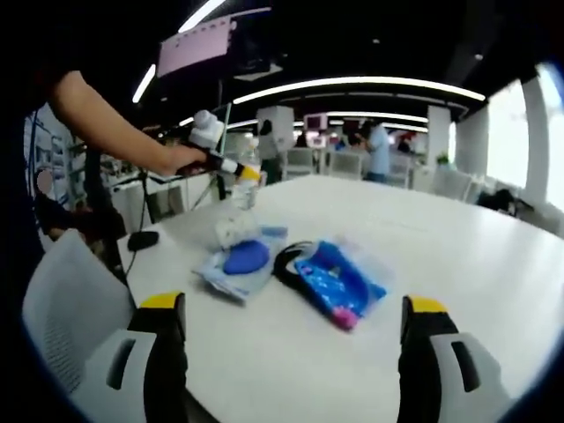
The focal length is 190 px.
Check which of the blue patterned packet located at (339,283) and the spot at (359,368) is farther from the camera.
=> The blue patterned packet located at (339,283)
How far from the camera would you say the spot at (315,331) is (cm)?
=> Approx. 19.9 cm
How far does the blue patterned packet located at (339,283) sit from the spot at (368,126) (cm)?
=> Approx. 273.0 cm
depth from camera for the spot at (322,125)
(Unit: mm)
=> Approx. 3283 mm
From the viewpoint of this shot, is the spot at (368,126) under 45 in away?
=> No
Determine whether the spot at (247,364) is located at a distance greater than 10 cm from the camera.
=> Yes
